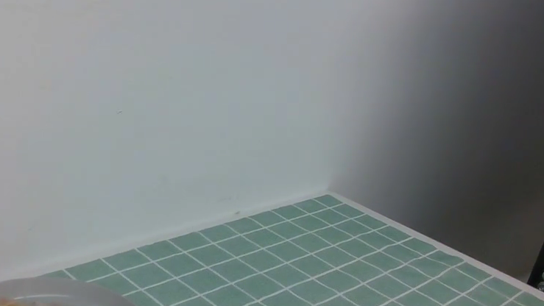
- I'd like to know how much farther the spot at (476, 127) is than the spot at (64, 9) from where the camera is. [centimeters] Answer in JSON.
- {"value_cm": 75.7}
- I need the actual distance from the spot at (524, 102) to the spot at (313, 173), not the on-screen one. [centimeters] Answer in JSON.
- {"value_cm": 70.0}
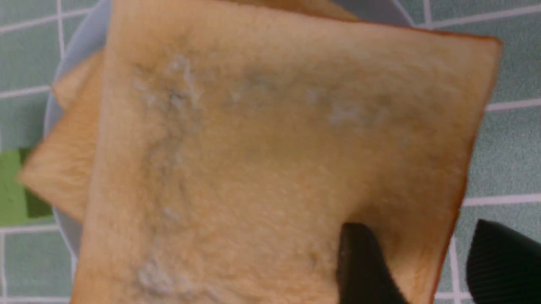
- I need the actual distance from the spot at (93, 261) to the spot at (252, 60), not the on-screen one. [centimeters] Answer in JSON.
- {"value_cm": 8.4}
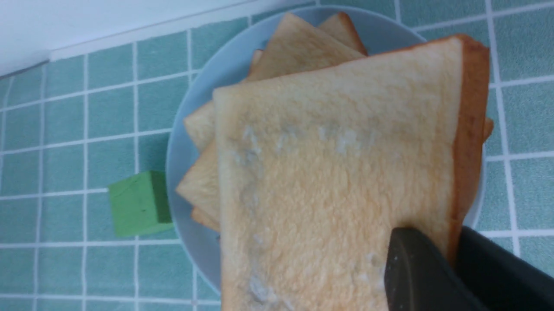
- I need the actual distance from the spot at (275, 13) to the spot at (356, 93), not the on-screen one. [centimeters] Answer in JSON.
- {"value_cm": 16.9}
